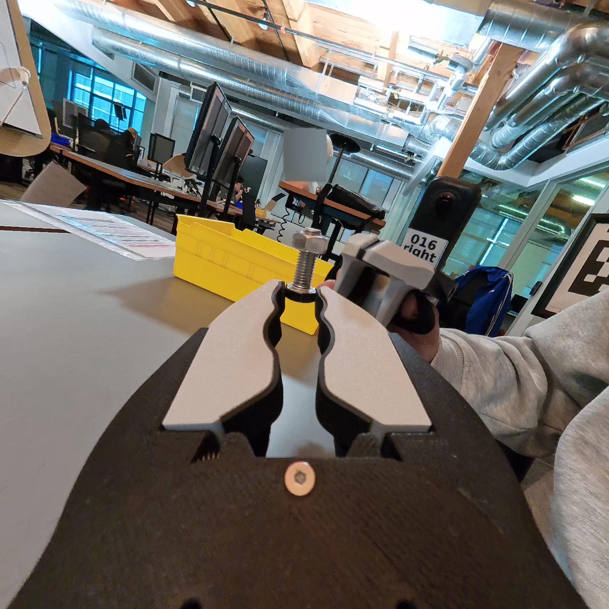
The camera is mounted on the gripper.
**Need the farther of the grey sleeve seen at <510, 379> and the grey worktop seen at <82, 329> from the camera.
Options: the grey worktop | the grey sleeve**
the grey sleeve

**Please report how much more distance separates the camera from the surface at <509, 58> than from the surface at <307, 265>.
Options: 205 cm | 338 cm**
205 cm

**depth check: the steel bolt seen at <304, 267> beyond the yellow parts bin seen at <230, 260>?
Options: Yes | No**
No

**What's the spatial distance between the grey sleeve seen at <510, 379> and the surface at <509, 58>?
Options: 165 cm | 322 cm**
322 cm

